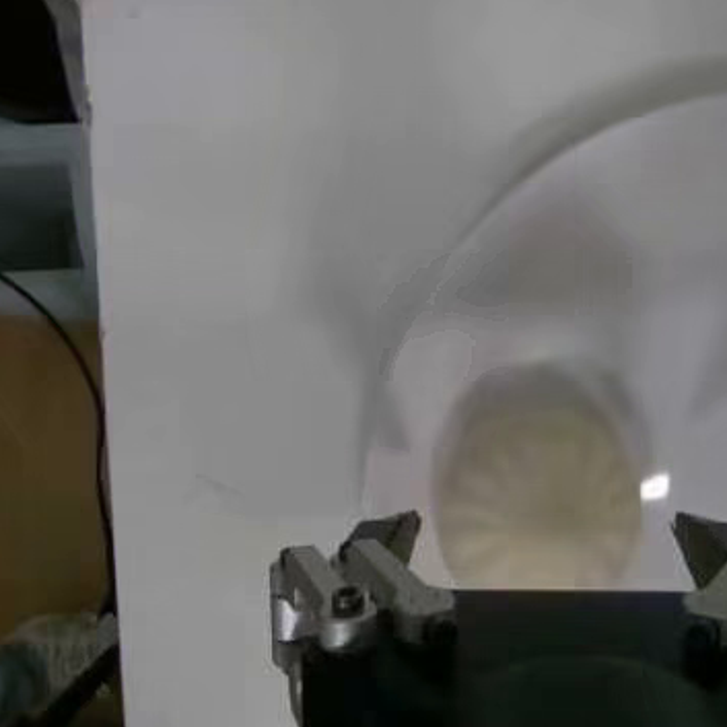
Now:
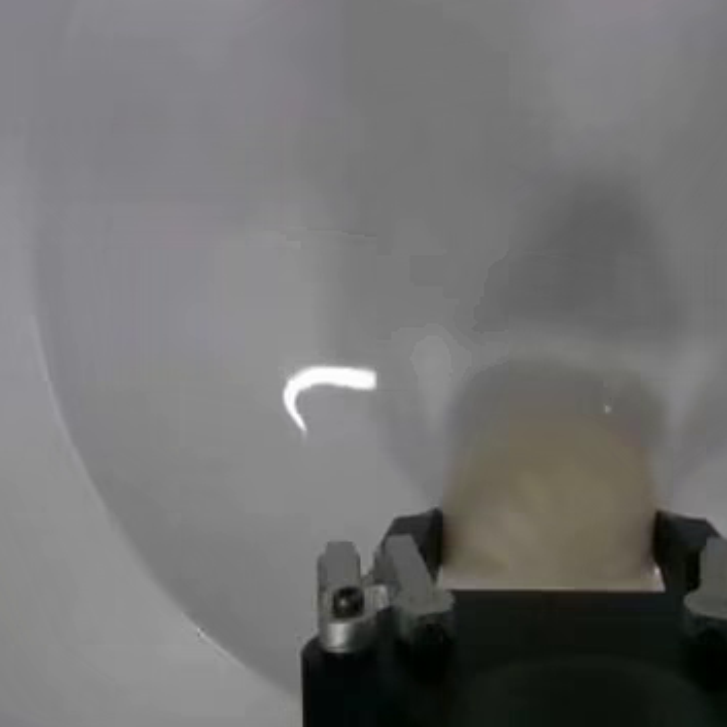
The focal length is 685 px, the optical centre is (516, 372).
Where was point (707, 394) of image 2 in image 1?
out of view
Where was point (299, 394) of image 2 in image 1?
hidden
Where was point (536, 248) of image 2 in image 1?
out of view
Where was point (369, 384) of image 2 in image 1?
hidden
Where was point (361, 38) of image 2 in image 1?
[589, 331]
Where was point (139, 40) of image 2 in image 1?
[436, 362]
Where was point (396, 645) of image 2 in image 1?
on the gripper
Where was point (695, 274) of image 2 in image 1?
out of view
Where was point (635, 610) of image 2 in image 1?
on the gripper
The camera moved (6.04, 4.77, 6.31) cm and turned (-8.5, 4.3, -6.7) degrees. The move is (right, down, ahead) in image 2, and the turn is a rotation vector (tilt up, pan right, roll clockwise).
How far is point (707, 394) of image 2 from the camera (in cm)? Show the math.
Match in image 1: out of view, so can't triangulate
Estimated depth: about 23.7 cm
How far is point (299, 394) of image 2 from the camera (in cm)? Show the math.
Match in image 1: hidden, so can't triangulate
Estimated depth: about 22.8 cm
